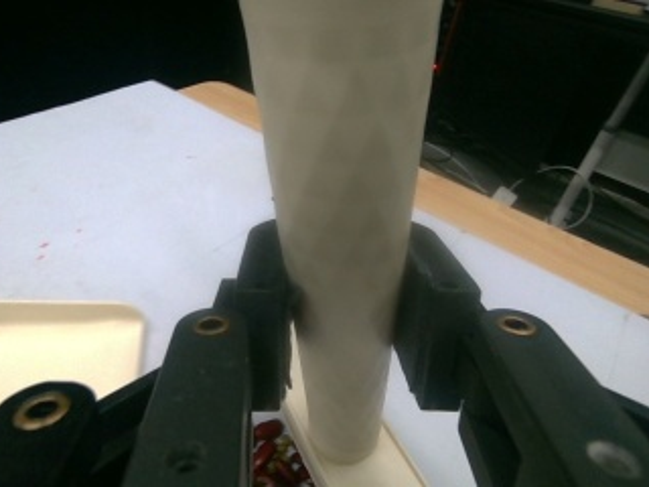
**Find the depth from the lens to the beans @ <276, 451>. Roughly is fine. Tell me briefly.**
8 inches, roughly.

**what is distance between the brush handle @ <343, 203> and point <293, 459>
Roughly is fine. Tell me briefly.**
Around 7 inches.

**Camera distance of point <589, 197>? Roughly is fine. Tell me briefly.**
Around 55 inches.

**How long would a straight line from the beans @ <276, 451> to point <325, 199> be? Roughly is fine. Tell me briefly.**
About 7 inches apart.

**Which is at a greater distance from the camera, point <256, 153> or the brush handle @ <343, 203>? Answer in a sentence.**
My answer is point <256, 153>.

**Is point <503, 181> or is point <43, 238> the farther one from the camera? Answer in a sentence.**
I'd go with point <503, 181>.

